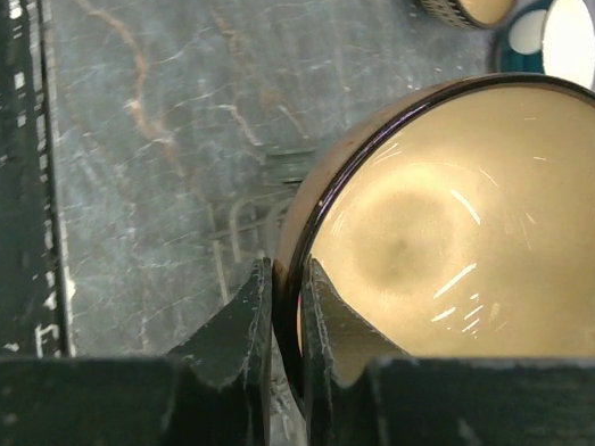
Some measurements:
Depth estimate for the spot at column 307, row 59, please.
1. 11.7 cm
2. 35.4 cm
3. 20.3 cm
2
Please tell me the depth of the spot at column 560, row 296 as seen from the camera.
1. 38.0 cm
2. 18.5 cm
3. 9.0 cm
2
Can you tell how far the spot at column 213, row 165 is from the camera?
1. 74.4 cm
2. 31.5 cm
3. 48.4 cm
2
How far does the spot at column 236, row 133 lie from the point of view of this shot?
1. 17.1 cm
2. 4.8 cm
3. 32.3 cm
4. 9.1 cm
3
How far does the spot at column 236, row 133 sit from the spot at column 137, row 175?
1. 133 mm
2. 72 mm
2
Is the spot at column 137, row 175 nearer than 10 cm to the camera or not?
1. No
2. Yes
1
